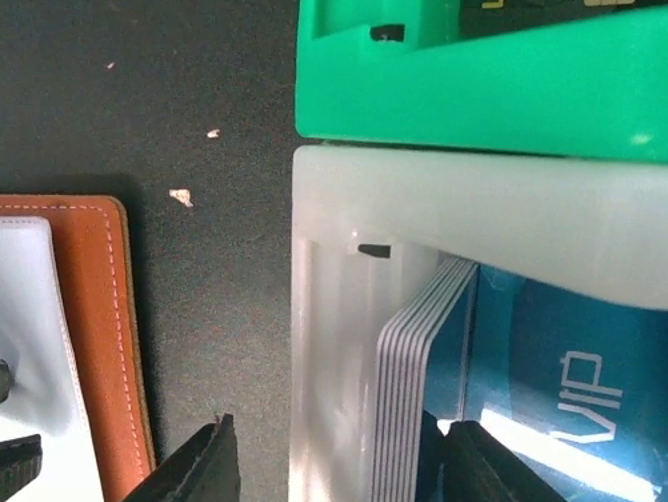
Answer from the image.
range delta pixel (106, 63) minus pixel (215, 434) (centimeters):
4.7
